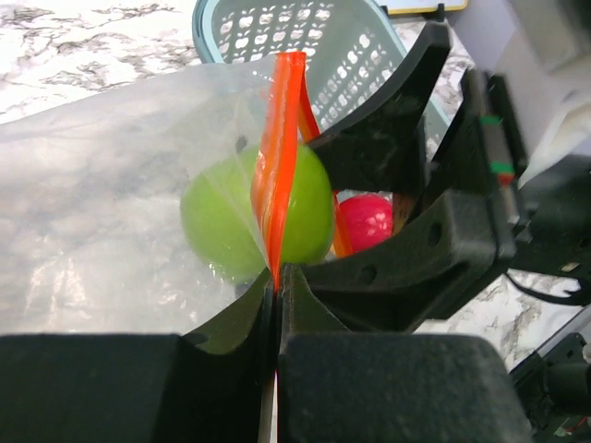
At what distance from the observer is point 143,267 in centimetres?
36.0

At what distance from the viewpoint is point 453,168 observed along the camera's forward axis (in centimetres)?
13.9

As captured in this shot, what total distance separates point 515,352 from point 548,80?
0.49 m

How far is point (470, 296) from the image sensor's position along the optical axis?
116mm

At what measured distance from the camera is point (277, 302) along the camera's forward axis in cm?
10.2

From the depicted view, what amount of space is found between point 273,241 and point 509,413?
0.315 feet

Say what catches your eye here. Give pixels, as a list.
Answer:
- zipper strip [279,157]

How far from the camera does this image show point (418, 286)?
12.9 cm

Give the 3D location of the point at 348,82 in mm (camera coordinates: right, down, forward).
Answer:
(55, -159, 399)

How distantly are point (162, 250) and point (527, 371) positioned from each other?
1.601 ft

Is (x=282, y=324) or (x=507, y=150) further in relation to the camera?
(x=507, y=150)

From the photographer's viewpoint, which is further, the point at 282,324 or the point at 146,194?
the point at 146,194

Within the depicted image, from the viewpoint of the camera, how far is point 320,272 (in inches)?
5.79

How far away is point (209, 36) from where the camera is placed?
0.27 metres

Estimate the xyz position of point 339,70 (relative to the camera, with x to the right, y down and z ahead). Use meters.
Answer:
(0.045, -0.173, 0.401)

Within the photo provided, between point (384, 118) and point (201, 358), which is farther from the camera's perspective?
point (384, 118)

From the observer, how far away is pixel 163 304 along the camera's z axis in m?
0.35

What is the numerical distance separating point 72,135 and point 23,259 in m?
0.14
